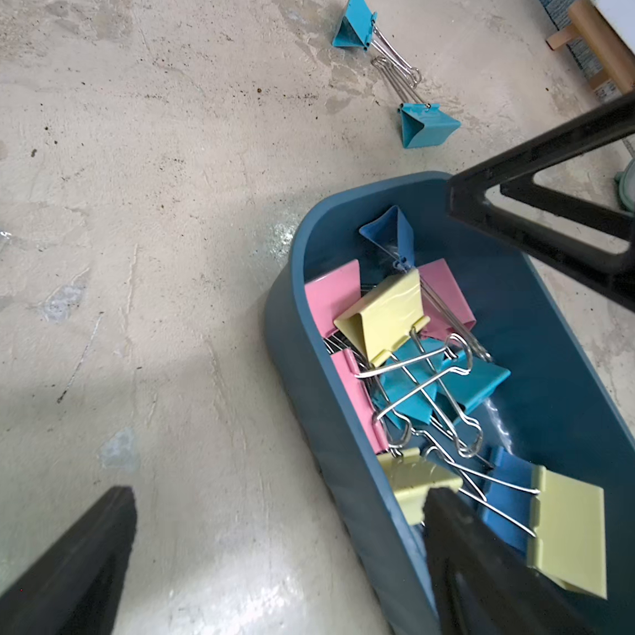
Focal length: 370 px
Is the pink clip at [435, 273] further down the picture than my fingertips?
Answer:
No.
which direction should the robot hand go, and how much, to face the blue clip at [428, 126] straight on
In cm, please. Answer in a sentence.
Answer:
Slide 11 cm right and 7 cm up.
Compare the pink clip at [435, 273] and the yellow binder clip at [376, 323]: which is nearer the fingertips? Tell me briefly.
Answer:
Should be the yellow binder clip.
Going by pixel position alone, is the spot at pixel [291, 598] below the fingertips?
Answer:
Yes.
